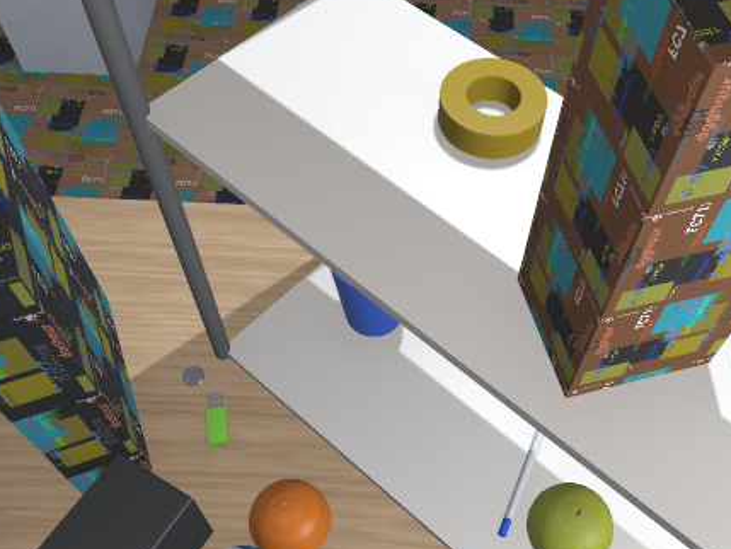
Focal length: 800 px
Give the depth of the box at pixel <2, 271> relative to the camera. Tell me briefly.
From where the picture was taken, the box at pixel <2, 271> is about 43.2 cm away.
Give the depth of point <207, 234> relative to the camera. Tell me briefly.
From where the picture was taken, point <207, 234> is about 80.0 cm away.
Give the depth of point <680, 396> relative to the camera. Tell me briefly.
From where the picture was taken, point <680, 396> is about 37.3 cm away.
